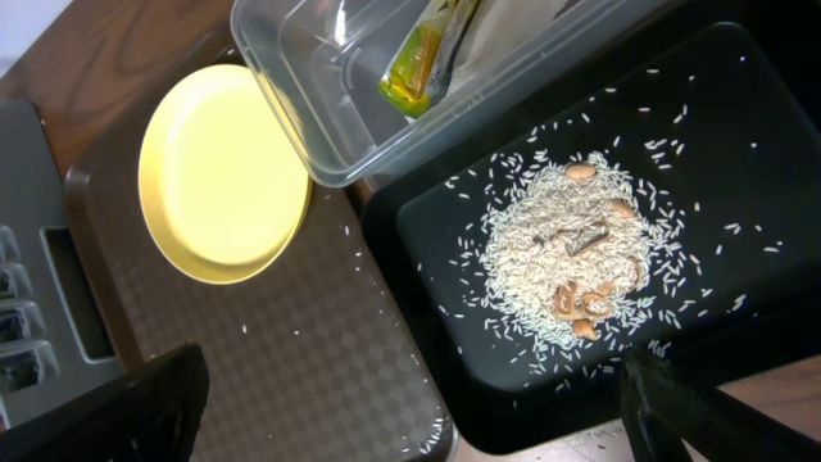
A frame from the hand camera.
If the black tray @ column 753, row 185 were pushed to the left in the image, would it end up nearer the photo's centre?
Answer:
Yes.
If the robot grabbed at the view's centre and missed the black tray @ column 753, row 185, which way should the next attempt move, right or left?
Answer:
Right.
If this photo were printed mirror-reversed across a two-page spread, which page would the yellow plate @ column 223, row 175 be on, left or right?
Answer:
Right.
